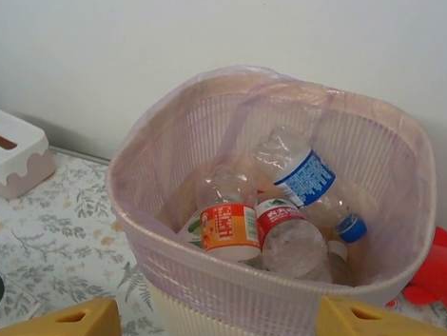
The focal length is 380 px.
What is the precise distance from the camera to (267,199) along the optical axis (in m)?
0.435

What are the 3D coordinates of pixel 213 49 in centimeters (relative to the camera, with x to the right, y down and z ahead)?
(-1.5, -18.3, 58.2)

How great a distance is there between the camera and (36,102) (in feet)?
2.722

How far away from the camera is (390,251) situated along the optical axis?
1.070 feet

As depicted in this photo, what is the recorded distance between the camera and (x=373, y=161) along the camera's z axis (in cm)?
40.0

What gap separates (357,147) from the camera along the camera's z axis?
40.8cm

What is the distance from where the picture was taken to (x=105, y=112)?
763 millimetres

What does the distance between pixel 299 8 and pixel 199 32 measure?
0.154 m

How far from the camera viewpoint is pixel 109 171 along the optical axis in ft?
0.961

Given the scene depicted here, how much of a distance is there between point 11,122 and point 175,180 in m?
0.499

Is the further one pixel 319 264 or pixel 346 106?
pixel 346 106

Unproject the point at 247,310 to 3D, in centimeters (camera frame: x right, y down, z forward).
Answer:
(1.8, 10.4, 26.9)

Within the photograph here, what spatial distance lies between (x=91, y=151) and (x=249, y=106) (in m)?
0.551

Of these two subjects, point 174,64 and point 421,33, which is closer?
point 421,33

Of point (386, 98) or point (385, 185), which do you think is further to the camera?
point (386, 98)

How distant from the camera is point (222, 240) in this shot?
34.5 cm

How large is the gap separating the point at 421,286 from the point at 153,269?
414mm
